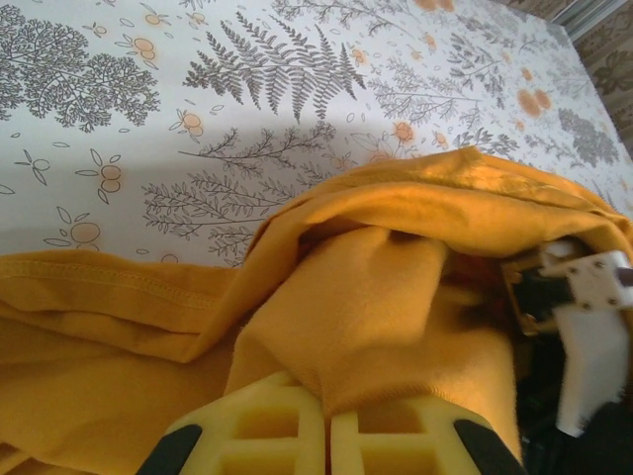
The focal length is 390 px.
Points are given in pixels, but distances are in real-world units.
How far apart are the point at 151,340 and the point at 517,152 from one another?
40.2 centimetres

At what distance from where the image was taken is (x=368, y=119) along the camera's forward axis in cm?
32.3

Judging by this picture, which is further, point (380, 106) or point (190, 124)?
point (380, 106)

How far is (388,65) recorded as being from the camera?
0.36m

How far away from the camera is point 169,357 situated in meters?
0.18

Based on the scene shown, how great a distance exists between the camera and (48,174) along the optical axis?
0.20 m

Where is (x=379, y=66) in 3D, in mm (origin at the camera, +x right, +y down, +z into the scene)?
(55, -158, 355)

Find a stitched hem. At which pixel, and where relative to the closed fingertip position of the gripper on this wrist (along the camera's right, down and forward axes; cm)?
(99, 282), offset (-10.4, -1.4, 8.3)

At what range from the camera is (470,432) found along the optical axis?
2.38 inches

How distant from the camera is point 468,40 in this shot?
0.45m

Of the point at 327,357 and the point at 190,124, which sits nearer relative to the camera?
the point at 327,357

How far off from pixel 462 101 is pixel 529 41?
0.789 feet

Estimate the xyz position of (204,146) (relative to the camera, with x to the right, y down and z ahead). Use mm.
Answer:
(-73, -57, 242)

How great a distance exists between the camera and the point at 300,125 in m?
0.28

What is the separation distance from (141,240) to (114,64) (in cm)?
11.4

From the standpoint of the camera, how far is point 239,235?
0.23 m

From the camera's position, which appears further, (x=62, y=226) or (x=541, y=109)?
(x=541, y=109)

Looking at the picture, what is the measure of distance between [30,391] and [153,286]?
2.50 inches
